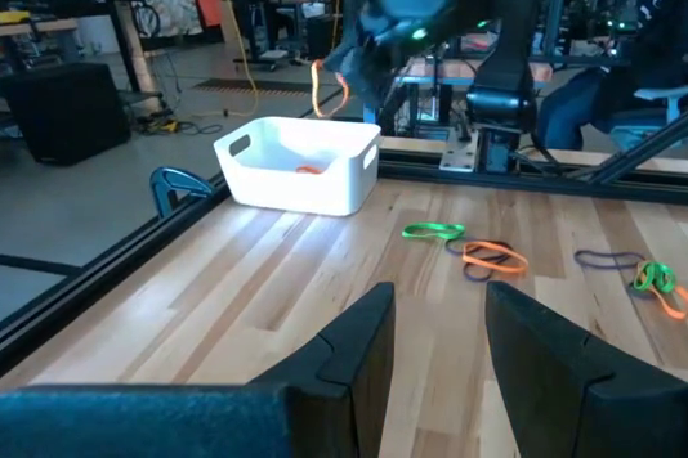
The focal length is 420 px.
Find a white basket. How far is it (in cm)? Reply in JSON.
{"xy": [325, 144], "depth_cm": 62.6}
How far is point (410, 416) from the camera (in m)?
0.29
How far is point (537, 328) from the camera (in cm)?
7.7
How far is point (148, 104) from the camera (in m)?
3.73
